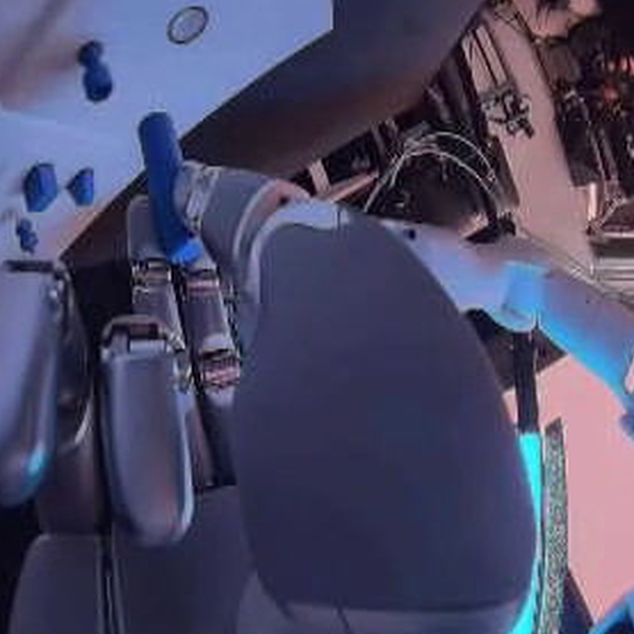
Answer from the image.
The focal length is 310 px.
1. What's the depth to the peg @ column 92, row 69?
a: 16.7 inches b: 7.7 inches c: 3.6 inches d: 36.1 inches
c
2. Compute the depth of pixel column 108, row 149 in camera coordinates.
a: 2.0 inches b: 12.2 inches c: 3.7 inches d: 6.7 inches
d
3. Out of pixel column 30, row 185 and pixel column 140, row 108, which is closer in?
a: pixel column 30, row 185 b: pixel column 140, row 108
a
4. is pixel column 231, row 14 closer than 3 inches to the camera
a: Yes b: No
b
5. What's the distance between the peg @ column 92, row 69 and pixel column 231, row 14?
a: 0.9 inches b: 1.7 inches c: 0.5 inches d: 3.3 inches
d
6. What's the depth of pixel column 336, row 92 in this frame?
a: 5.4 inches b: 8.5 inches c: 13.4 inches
c
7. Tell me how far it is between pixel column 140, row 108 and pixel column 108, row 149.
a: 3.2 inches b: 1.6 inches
b
